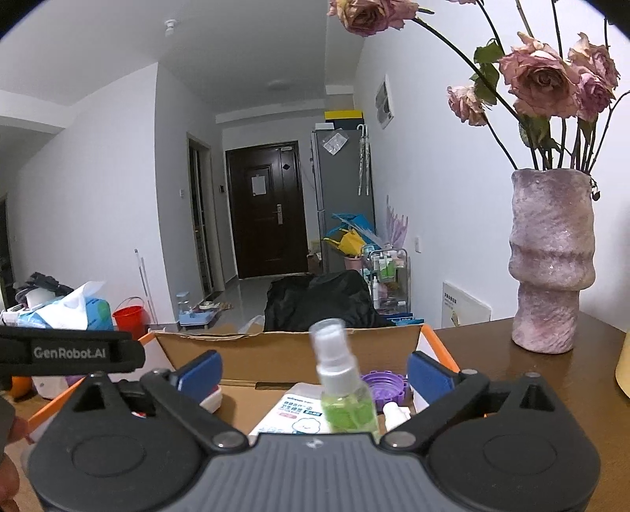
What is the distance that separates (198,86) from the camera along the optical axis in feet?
9.061

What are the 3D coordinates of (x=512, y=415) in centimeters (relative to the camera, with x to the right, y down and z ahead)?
(5.0, 3.3, 5.6)

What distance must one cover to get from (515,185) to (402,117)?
154.8 cm

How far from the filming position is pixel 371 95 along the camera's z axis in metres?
2.166

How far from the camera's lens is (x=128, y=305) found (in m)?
2.449

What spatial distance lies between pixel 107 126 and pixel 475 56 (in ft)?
10.547

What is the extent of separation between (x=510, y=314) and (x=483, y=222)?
1.095 feet

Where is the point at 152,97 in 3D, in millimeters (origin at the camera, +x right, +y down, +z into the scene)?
(-1550, -1765, 2035)

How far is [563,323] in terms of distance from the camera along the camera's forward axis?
27.8 cm

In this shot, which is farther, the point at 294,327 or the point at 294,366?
the point at 294,327

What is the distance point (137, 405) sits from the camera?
7.4 centimetres

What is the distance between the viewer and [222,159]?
4.189 metres

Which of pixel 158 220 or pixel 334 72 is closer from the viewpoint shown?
pixel 158 220

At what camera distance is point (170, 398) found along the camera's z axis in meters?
0.070

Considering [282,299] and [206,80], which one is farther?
[206,80]

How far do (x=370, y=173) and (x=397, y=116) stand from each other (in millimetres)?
1087

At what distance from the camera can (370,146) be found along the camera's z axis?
257.0cm

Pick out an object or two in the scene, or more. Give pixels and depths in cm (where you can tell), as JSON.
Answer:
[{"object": "pink vase", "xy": [551, 259], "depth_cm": 26.6}, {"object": "purple lid", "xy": [383, 383], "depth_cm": 28.1}, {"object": "small spray bottle", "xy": [343, 389]}, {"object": "white wipes pack", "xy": [291, 409], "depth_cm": 21.3}]
